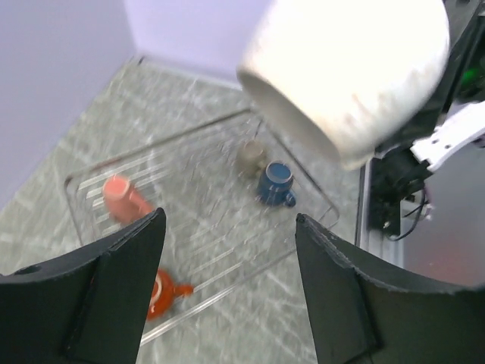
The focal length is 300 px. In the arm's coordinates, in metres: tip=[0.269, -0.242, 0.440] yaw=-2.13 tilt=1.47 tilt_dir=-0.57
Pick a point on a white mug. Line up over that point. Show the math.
White mug: at (337, 72)
Where the gripper would land: (226, 333)
Offset right in the image ≈ 0.044 m
Offset up in the image ≈ 0.041 m
Image right, in the arm's axes = (cos(yaw), sin(yaw)) = (cos(-2.13), sin(-2.13)) = (-0.531, -0.848)
Image up, in the arm's axes = (-sin(yaw), cos(yaw)) = (0.848, -0.531)
Move = offset right * image right + offset up * image up = 0.044 * (-0.531, -0.848) + 0.041 * (0.848, -0.531) = (0.011, -0.059) m
New position = tip + move = (0.269, -0.242) + (0.011, -0.059) = (0.280, -0.301) m
Distance to move = sqrt(0.011^2 + (-0.059)^2) = 0.060 m
Lined up before the move (within 0.02 m)? 0.060 >= 0.02, so no
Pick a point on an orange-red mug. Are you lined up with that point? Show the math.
Orange-red mug: at (125, 202)
Where the gripper would land: (226, 333)
Offset right in the image ≈ -0.182 m
Offset up in the image ≈ 0.188 m
Image right, in the arm's axes = (cos(yaw), sin(yaw)) = (cos(-2.13), sin(-2.13)) = (-0.531, -0.848)
Image up, in the arm's axes = (-sin(yaw), cos(yaw)) = (0.848, -0.531)
Move = offset right * image right + offset up * image up = -0.182 * (-0.531, -0.848) + 0.188 * (0.848, -0.531) = (0.256, 0.055) m
New position = tip + move = (0.269, -0.242) + (0.256, 0.055) = (0.525, -0.187) m
Distance to move = sqrt(0.256^2 + 0.055^2) = 0.262 m
Lined up (within 0.02 m)? 0.262 >= 0.02, so no
